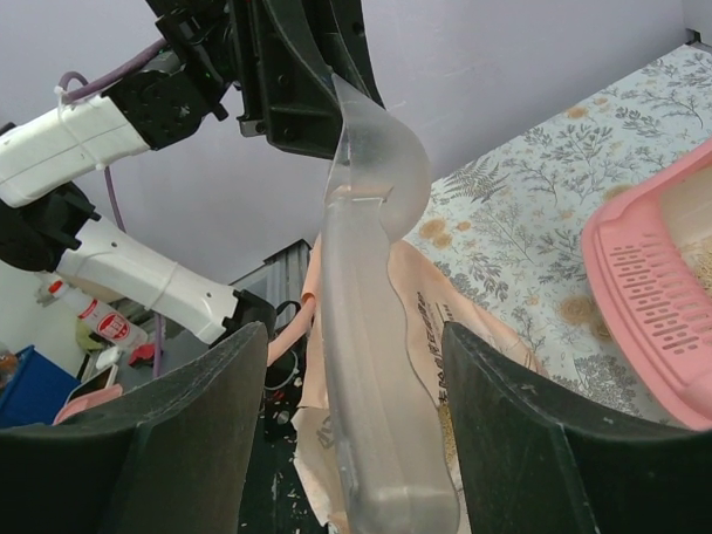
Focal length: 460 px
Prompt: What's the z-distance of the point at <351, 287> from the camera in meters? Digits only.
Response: 0.130

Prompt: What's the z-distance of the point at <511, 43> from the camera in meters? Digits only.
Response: 0.728

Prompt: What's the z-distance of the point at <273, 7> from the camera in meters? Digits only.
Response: 0.236

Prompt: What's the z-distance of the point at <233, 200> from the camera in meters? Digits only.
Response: 0.831

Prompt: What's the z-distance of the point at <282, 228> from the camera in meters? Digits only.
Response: 0.882

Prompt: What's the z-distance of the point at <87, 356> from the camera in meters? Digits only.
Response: 2.800

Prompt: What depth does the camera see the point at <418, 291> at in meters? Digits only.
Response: 0.354

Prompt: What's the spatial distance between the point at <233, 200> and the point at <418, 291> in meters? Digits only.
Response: 0.564

